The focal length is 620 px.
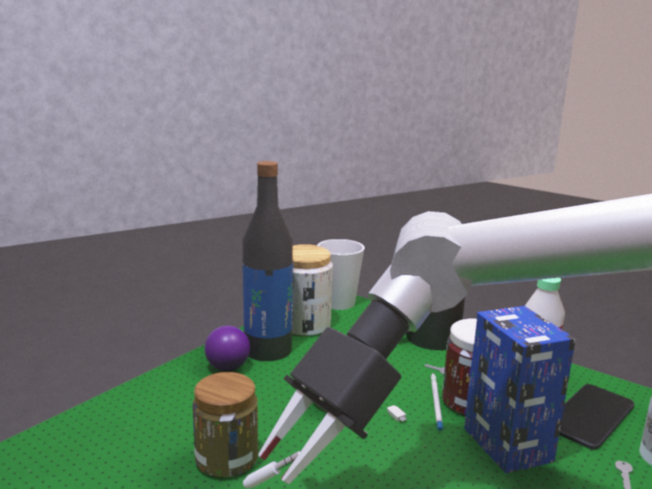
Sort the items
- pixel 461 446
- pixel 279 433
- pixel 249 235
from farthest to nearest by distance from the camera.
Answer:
pixel 249 235
pixel 461 446
pixel 279 433

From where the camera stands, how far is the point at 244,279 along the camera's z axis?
3.066 feet

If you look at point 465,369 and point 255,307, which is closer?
point 465,369

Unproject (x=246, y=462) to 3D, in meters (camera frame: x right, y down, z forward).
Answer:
(-0.090, 0.247, 0.707)

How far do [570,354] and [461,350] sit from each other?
0.149 meters

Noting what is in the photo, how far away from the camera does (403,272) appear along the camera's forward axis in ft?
1.983

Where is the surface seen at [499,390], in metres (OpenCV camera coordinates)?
(0.201, 0.170, 0.723)

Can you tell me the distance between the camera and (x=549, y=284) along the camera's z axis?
0.872m

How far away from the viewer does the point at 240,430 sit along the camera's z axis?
0.687 m

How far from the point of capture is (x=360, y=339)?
59.3 centimetres

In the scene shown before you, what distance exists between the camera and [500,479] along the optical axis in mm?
716

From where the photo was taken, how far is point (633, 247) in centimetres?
49.3

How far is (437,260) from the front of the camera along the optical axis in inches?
23.39

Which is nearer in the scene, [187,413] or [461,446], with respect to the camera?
[461,446]

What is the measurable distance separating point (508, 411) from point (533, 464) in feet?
0.270

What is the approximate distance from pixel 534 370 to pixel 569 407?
0.203 meters

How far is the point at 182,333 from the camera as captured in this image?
264.6 centimetres

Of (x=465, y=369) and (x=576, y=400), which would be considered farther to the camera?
(x=576, y=400)

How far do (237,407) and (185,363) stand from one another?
292 millimetres

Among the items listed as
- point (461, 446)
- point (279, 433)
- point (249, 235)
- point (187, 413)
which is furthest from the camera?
point (249, 235)

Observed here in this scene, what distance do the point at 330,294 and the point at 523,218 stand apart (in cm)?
52.2

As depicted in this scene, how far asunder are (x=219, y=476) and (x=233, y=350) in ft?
0.733

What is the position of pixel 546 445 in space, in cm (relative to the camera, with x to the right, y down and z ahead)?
(25.9, 23.6, 73.3)
